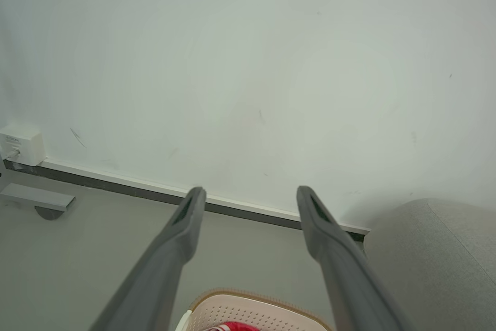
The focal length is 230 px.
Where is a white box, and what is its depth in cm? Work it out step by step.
Position in the image: (19, 136)
Endpoints: (17, 124), (25, 164)
Span in pixels = √((25 − 17)² + (164 − 124)²) = 41 px
True span ≈ 10.9 cm
Distance from the camera = focal length × true span ÷ span in pixels = 230 × 10.9 ÷ 41 = 61.1 cm
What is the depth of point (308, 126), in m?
0.593
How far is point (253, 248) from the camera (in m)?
0.698
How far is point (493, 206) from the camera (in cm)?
74.4
